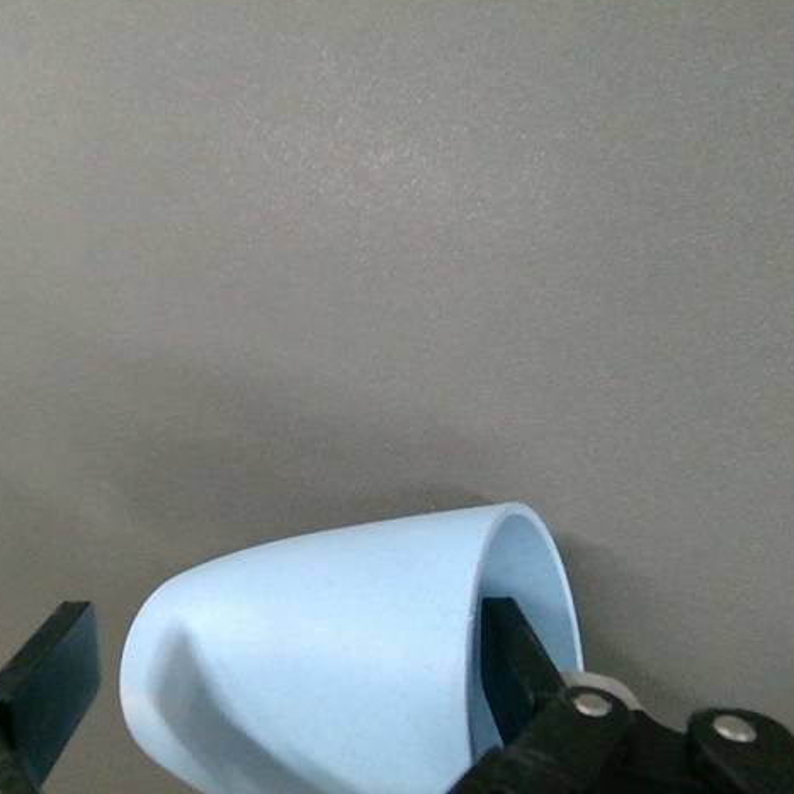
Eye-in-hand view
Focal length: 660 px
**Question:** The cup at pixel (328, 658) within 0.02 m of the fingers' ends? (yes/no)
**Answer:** No

